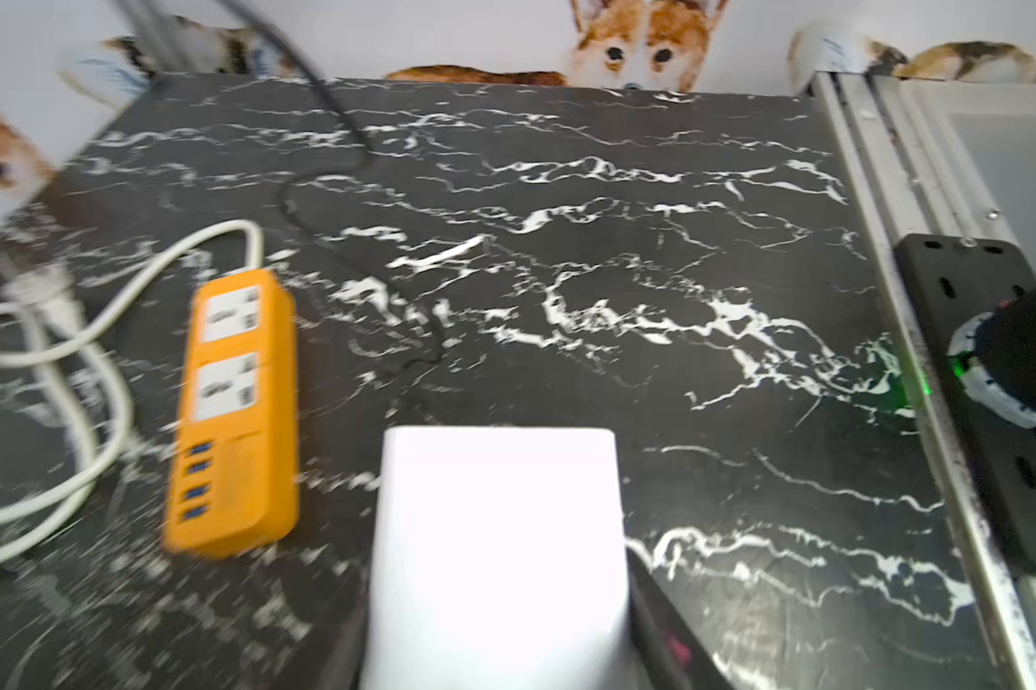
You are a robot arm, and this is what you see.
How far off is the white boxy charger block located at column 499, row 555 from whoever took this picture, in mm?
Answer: About 73 millimeters.
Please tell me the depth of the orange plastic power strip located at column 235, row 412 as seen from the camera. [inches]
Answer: About 9.1 inches.
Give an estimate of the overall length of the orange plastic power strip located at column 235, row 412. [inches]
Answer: About 6.5 inches.
